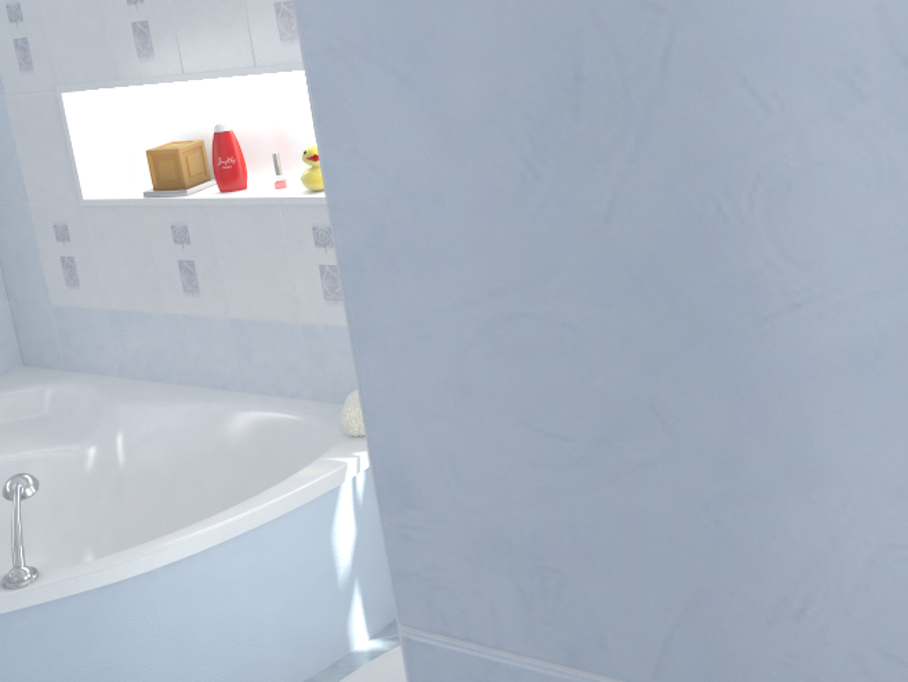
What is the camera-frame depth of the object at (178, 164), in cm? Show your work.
Opposite edges: (149, 173), (208, 162)
Real size parallel to the image plane ≈ 16.9 cm
Size in pixels = √((208 - 149)² + (173 - 162)²) = 60 px
Focal length ≈ 1220 px
Depth = focal length × real size / size in pixels = 1220 × 16.9 / 60 = 343.6 cm
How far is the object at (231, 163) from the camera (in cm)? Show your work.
Opposite edges: (222, 124), (233, 191)
Real size parallel to the image plane ≈ 18.3 cm
Size in pixels = √((233 - 222)² + (191 - 124)²) = 68 px
Depth = focal length × real size / size in pixels = 1220 × 18.3 / 68 = 328.3 cm
